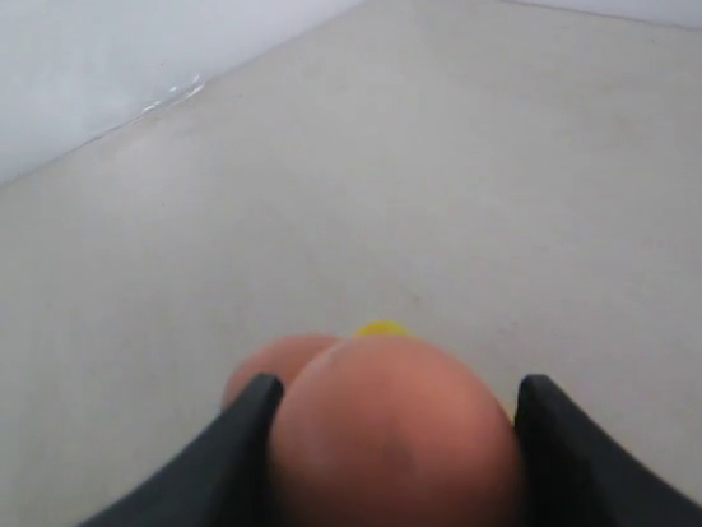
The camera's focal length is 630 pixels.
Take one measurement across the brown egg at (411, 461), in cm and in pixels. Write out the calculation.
Actual size ≈ 3.8 cm
Endpoints: (270, 461), (521, 461)
Apparent size = 521 - 270 = 251 px
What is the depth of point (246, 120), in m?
0.504
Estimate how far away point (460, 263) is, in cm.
26.9
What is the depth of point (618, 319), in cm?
21.6
